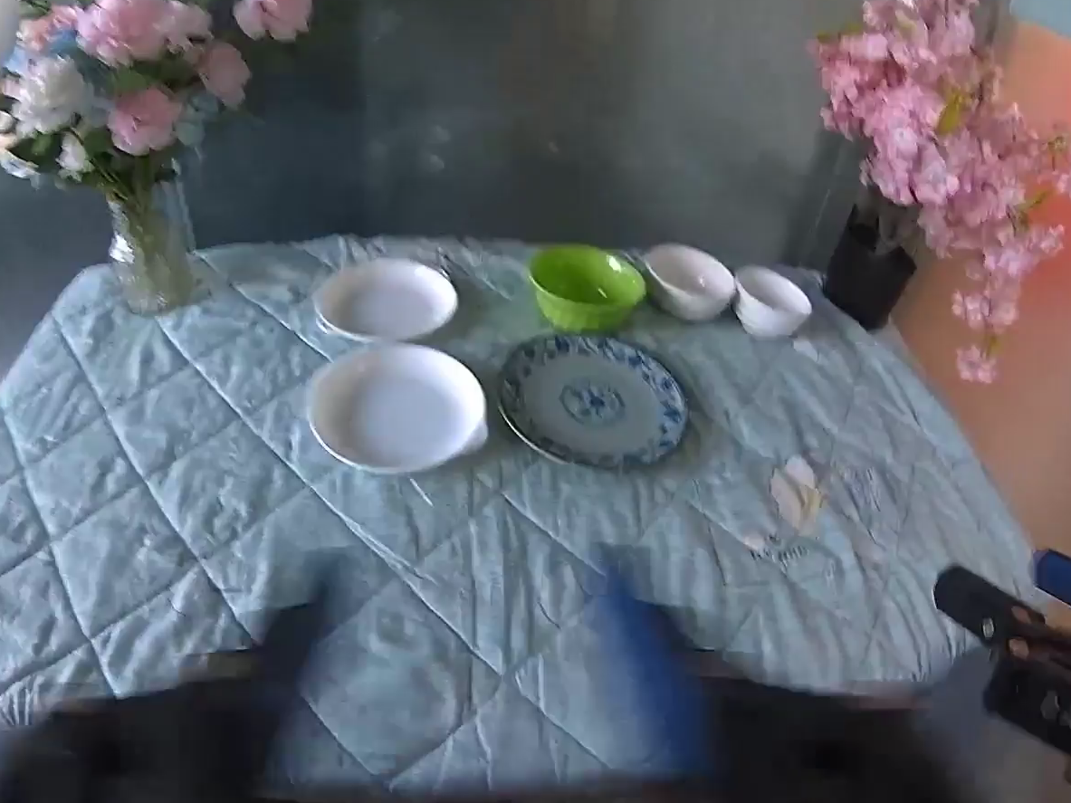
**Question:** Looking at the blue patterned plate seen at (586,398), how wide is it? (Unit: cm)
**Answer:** 17.4 cm

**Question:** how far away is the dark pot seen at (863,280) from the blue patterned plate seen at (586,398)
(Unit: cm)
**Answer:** 46.6 cm

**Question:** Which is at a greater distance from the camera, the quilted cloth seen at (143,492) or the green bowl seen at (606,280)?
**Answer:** the green bowl

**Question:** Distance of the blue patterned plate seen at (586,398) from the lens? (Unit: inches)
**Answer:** 20.1 in

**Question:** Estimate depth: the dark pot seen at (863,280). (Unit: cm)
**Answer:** 60.2 cm

